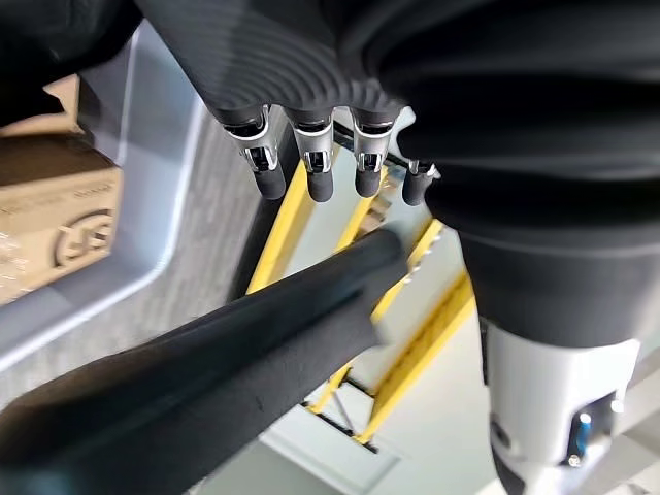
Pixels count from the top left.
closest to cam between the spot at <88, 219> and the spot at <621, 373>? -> I'd say the spot at <621, 373>.
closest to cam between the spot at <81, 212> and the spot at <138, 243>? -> I'd say the spot at <81, 212>.
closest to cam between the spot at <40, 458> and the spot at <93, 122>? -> I'd say the spot at <40, 458>.
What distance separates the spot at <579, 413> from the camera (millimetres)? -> The camera is 64 mm from the spot at <579, 413>.
